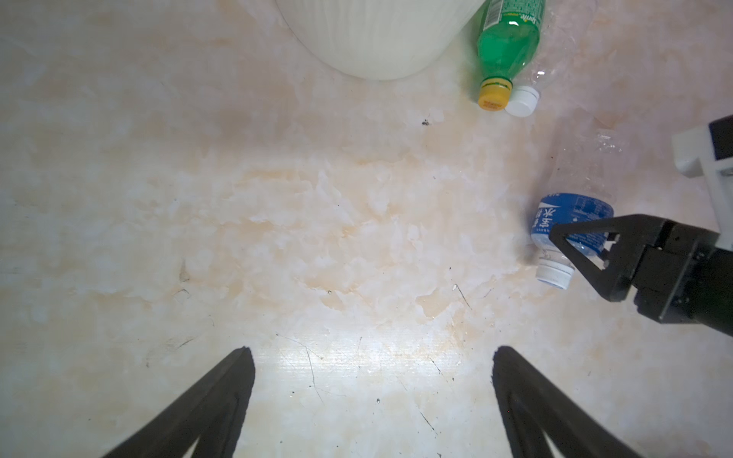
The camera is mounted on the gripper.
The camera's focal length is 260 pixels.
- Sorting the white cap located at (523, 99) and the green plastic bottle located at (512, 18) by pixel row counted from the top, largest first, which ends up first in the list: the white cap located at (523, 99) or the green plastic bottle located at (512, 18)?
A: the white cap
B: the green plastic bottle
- A: the white cap
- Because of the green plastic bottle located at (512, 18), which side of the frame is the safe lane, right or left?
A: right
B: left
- B: left
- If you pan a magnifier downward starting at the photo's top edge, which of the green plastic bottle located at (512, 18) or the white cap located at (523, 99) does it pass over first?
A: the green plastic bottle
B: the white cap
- A: the green plastic bottle
